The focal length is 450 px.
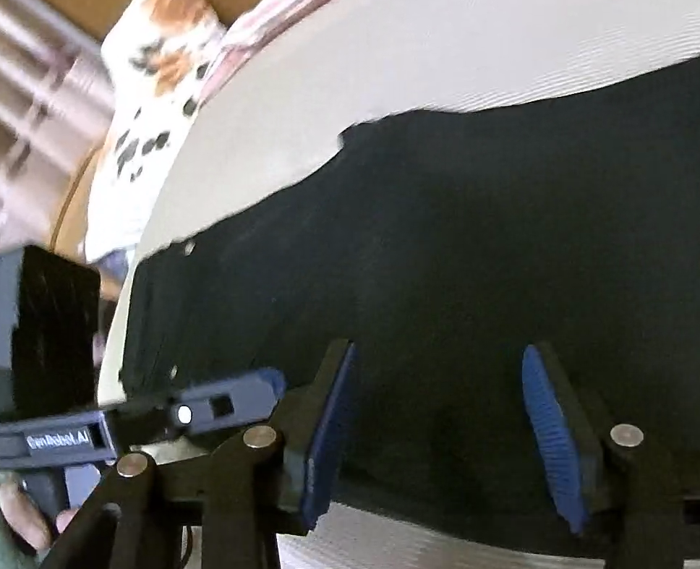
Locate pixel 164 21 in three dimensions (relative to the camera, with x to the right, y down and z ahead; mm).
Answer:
(-414, -517, 749)

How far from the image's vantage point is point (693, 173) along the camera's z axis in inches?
5.33

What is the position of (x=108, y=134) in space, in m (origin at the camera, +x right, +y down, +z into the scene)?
(-0.632, -0.348, 0.966)

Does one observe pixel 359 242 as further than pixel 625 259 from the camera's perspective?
Yes

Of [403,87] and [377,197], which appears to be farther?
[403,87]

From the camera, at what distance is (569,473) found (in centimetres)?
7.3

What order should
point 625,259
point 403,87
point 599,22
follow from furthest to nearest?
point 403,87
point 599,22
point 625,259

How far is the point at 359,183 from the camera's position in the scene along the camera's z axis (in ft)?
0.903

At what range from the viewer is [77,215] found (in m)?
0.968

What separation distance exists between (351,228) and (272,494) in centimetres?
20.9

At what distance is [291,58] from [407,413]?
47.2 cm

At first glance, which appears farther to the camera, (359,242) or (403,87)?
(403,87)

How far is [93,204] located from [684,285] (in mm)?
1072

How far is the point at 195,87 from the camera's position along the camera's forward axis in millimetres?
795

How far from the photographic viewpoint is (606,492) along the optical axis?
6.3cm

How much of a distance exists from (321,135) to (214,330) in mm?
185

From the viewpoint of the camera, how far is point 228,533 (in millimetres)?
59

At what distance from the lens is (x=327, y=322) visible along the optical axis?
10.13 inches

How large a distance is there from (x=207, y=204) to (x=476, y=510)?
45.5 centimetres

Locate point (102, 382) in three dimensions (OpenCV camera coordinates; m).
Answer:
(-0.384, 0.155, 0.596)

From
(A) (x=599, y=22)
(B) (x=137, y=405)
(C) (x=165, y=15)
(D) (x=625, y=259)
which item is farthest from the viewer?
(C) (x=165, y=15)

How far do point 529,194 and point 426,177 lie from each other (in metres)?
0.065

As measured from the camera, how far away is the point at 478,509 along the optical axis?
0.158 m
